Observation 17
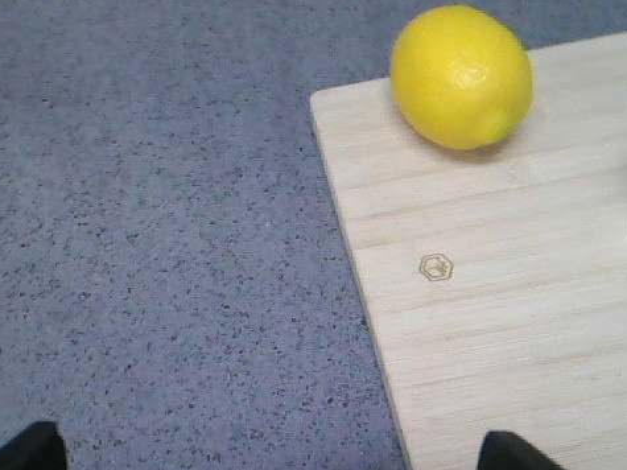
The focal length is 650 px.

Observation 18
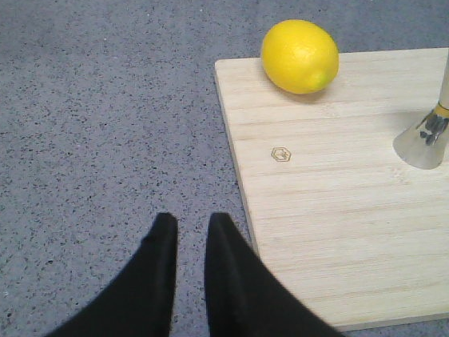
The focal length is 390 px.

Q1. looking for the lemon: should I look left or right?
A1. right

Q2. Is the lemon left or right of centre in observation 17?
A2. right

